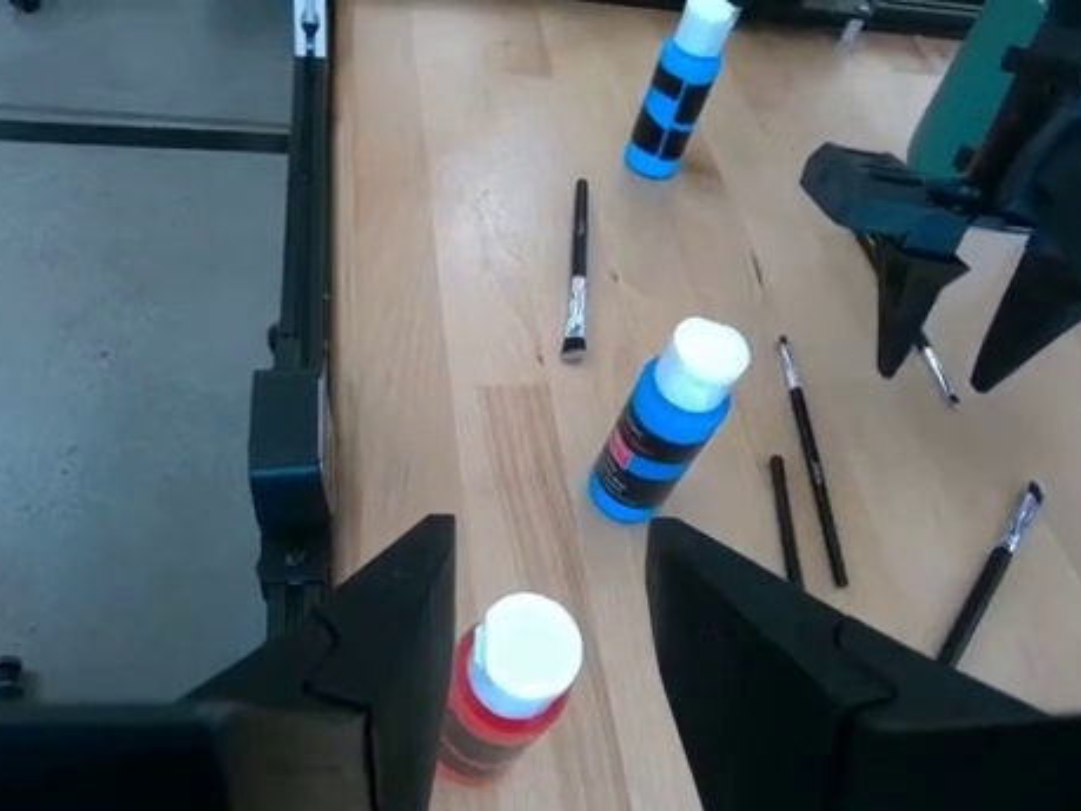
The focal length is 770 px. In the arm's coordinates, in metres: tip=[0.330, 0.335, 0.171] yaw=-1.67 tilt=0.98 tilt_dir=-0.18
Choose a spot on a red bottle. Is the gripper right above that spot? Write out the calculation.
Red bottle: at (512, 684)
Spot straight below the gripper: (479, 741)
Error right in the picture ≈ 0.004 m
Error up in the picture ≈ 0.006 m
Picture right, in the arm's axes = (cos(yaw), sin(yaw)) = (cos(-1.67), sin(-1.67)) = (-0.099, -0.995)
Picture up, in the arm's axes = (-sin(yaw), cos(yaw)) = (0.995, -0.099)
Move = error right × picture right + error up × picture up = 0.004 × (-0.099, -0.995) + 0.006 × (0.995, -0.099) = (0.006, -0.005) m
Goal = tip + move = (0.330, 0.335) + (0.006, -0.005) = (0.336, 0.330) m
Length of the move = √(0.006² + (-0.005)²) = 0.008 m
Lined up (within 0.02 m)? 0.008 < 0.02, so yes
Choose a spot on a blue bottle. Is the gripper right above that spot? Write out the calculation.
Blue bottle: at (660, 425)
Spot straight below the gripper: (479, 741)
Error right in the picture ≈ 0.065 m
Error up in the picture ≈ 0.109 m
Picture right, in the arm's axes = (cos(yaw), sin(yaw)) = (cos(-1.67), sin(-1.67)) = (-0.099, -0.995)
Picture up, in the arm's axes = (-sin(yaw), cos(yaw)) = (0.995, -0.099)
Move = error right × picture right + error up × picture up = 0.065 × (-0.099, -0.995) + 0.109 × (0.995, -0.099) = (0.102, -0.075) m
Goal = tip + move = (0.330, 0.335) + (0.102, -0.075) = (0.432, 0.260) m
Length of the move = √(0.102² + (-0.075)²) = 0.127 m
Lined up (within 0.02 m)? 0.127 ≥ 0.02, so no
